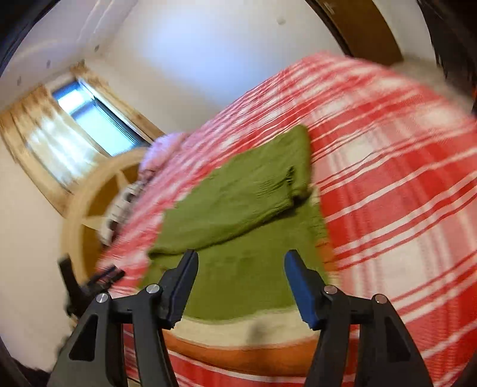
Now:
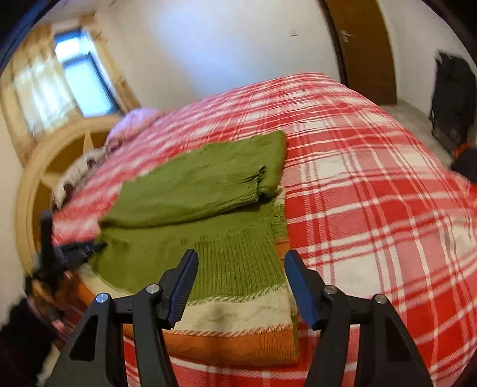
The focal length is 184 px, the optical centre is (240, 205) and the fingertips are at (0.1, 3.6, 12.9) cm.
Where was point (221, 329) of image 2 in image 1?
[271, 342]
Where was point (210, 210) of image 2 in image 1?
[249, 223]
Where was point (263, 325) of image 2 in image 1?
[308, 335]
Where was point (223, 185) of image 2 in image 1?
[257, 196]
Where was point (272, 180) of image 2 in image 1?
[303, 179]
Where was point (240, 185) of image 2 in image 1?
[273, 192]
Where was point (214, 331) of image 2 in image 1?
[265, 344]
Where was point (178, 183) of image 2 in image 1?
[215, 202]
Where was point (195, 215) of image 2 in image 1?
[235, 232]
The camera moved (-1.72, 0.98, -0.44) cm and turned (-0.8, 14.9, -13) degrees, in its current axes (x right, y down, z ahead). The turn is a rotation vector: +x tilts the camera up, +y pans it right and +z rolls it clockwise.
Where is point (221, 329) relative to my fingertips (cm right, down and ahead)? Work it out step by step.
Match in image 1: (271, 342)
Lens distortion: too large to triangulate
Depth ≈ 13.1 cm
Right of the camera ≈ -1.6 cm
Down from the camera ≈ 10.8 cm
Offset = (right, down, depth) - fingertips = (-1.6, 10.8, 13.1) - (0.1, 3.6, 12.9) = (-1.7, 7.2, 0.2) cm
If I closed now, would that point be between the fingertips? no
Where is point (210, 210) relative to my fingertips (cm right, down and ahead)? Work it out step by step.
Match in image 1: (249, 223)
Lens distortion: small
With the camera's turn undone = (249, 223) rotated by (0.8, -14.9, 13) degrees = (197, 217)
Parallax in x = 197 - 210 = -13 px
Pixels from centre = 197 - 240 = -43 px
Depth = (focal length · move right - pixels from centre · move ahead) / parallax = (184 · (-1.72) - (-43) · (-0.44)) / (-13) = (-316.48 - 18.92) / (-13) = -335.4 / (-13) = 25.8 cm
Right of the camera = (x - centre x) · depth / focal length = (210 - 240) · 25.8 / 184 = -4.2 cm
Down from the camera = (y - centre y) · depth / focal length = (210 - 205) · 25.8 / 184 = 0.7 cm
Offset = (right, down, depth) - fingertips = (-4.2, 0.7, 25.8) - (0.1, 3.6, 12.9) = (-4.3, -2.9, 12.9) cm
If I closed now, would that point be between the fingertips? no
